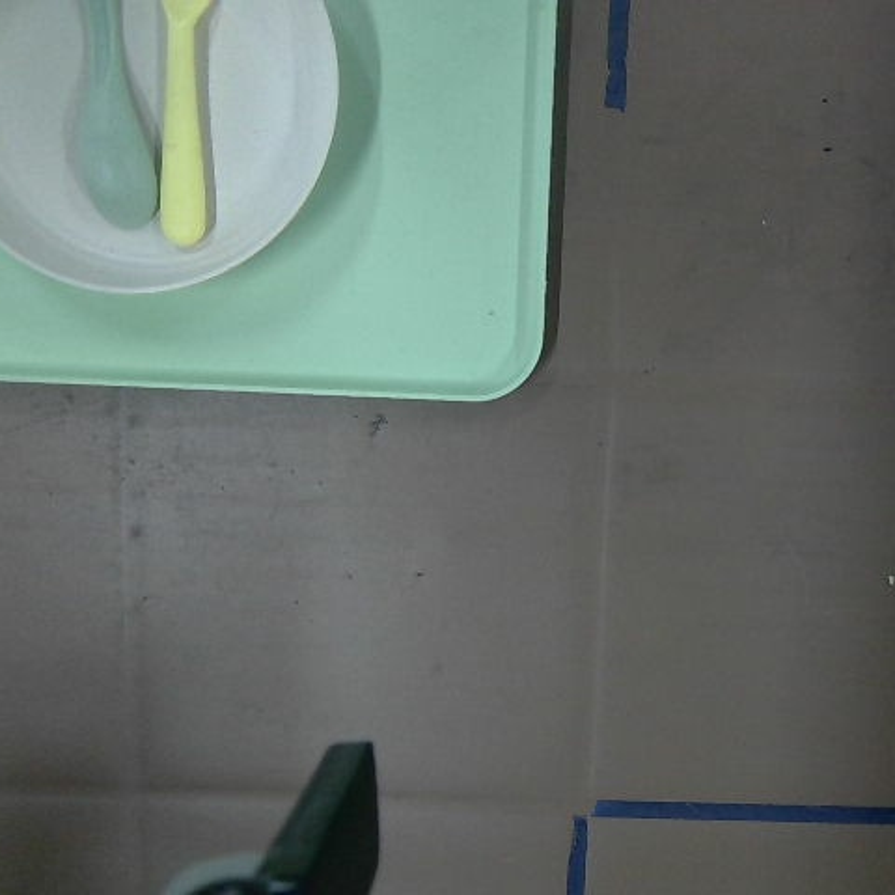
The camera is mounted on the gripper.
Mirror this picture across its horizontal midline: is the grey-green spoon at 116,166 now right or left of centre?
left

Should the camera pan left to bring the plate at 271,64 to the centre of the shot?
yes

